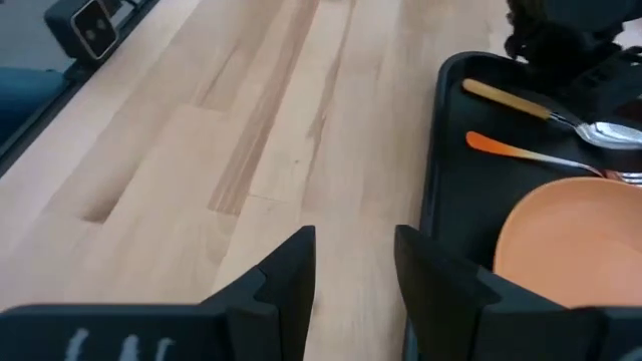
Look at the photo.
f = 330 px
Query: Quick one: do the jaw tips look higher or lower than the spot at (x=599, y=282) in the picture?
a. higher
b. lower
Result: a.
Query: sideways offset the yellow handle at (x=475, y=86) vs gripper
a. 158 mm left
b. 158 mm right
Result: b.
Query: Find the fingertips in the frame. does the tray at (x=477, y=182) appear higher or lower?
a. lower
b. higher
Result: b.
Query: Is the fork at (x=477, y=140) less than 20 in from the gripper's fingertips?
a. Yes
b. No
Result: a.
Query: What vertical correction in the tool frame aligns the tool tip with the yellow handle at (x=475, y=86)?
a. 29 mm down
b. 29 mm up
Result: b.
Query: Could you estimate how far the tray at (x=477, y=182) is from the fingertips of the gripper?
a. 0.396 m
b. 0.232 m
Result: b.
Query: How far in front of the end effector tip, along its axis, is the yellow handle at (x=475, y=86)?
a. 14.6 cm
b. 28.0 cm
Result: b.
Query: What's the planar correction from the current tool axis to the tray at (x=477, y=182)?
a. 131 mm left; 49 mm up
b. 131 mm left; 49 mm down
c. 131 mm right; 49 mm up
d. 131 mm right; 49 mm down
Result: d.
